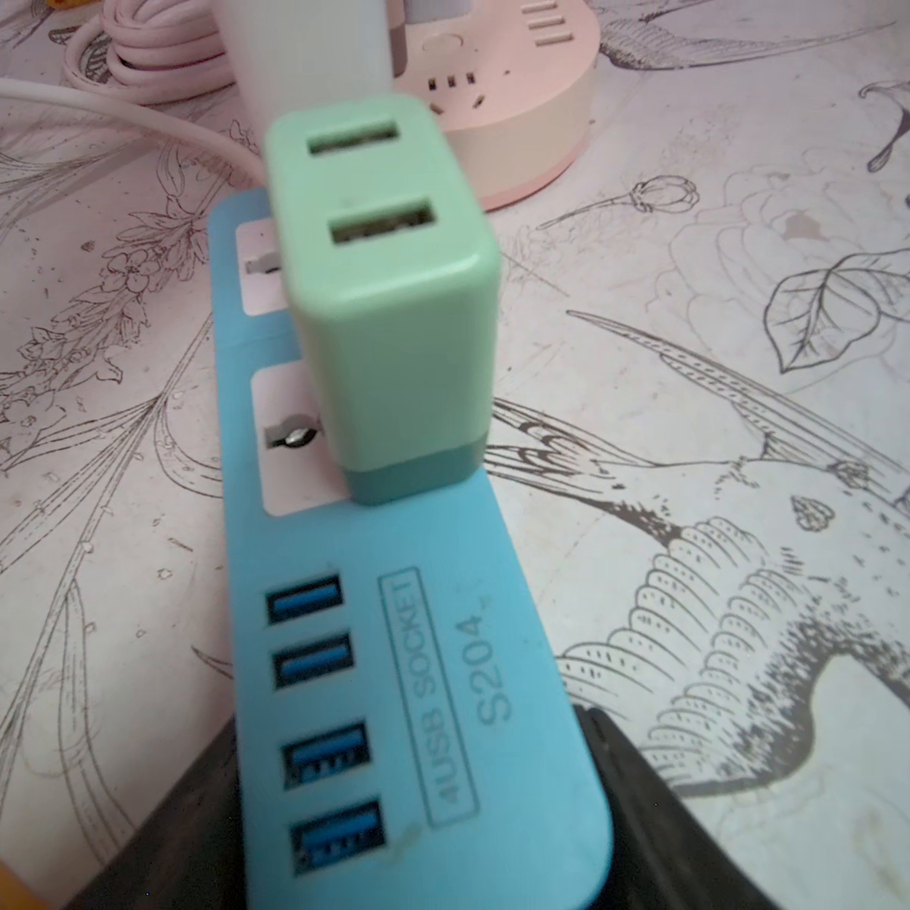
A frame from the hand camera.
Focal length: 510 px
1. The gripper needs to line up with the sky-blue plastic power strip; what side-to-side move does that take? Use a full sentence.
The sideways correction needed to align the end effector with the sky-blue plastic power strip is 0.2 inches right.
2. How much distance separates the camera from the sky-blue plastic power strip? Use a full sentence.
Looking through the camera, the sky-blue plastic power strip is about 2.5 inches away.
